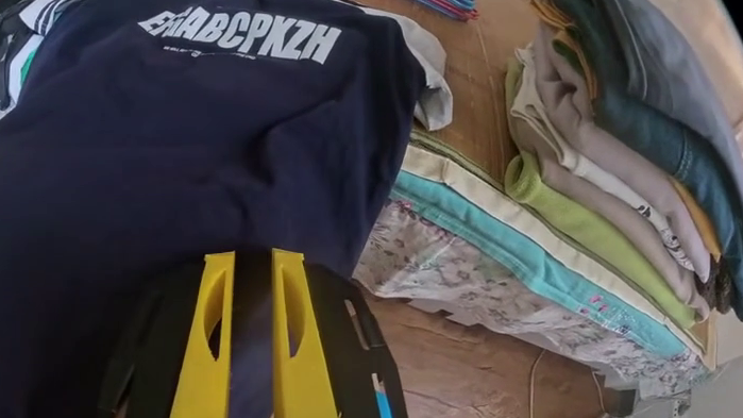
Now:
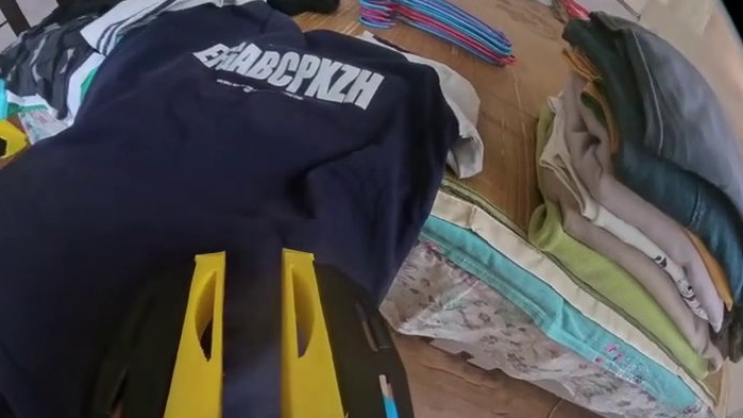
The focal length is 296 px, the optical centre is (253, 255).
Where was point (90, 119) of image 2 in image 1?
[30, 101]
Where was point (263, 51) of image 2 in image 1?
[211, 14]
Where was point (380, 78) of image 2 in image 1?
[337, 32]
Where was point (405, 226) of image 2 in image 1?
[374, 183]
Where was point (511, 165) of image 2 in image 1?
[481, 117]
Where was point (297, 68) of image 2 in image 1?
[248, 28]
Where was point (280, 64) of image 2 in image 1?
[230, 25]
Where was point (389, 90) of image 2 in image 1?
[348, 44]
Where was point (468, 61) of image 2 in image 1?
[429, 16]
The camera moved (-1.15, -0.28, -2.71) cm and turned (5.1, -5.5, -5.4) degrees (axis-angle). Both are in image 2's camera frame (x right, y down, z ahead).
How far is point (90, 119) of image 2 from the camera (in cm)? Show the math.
Match in image 1: (30, 101)
Lens distortion: too large to triangulate
Depth by eye ≈ 40.9 cm
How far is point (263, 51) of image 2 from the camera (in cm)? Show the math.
Match in image 1: (211, 14)
Lens distortion: too large to triangulate
Depth by eye ≈ 48.5 cm
